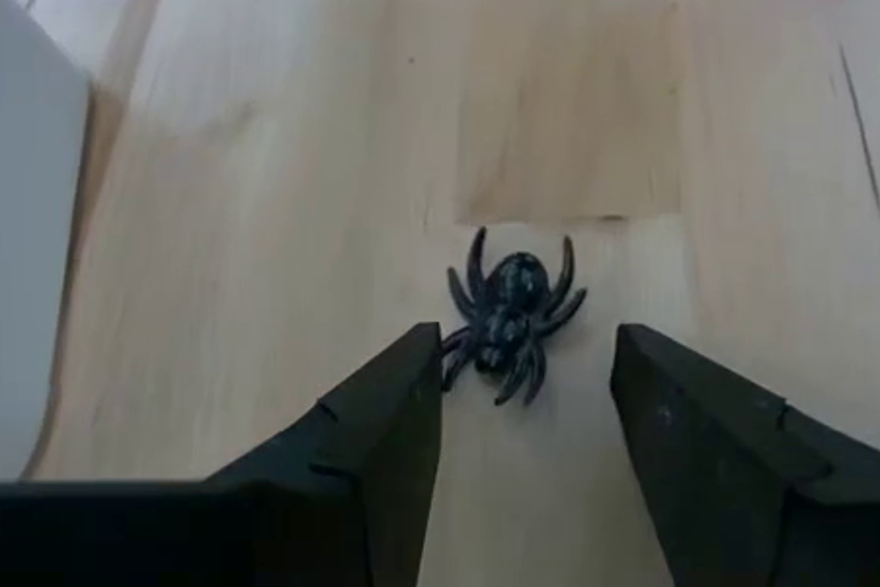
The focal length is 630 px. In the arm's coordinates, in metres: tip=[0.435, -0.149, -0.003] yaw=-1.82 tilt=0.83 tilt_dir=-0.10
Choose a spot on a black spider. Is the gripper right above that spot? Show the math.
Black spider: pixel (510, 314)
Going straight down, the gripper lands at: (534, 354)
Offset right in the image ≈ -0.004 m
Offset up in the image ≈ 0.007 m
Image right, in the arm's axes = (cos(yaw), sin(yaw)) = (cos(-1.82), sin(-1.82)) = (-0.247, -0.969)
Image up, in the arm's axes = (-sin(yaw), cos(yaw)) = (0.969, -0.247)
Move = offset right * image right + offset up * image up = -0.004 * (-0.247, -0.969) + 0.007 * (0.969, -0.247) = (0.008, 0.002) m
Target = tip + move = (0.435, -0.149) + (0.008, 0.002) = (0.443, -0.147) m
Distance to move = sqrt(0.008^2 + 0.002^2) = 0.008 m
Lined up (within 0.02 m)? 0.008 < 0.02, so yes
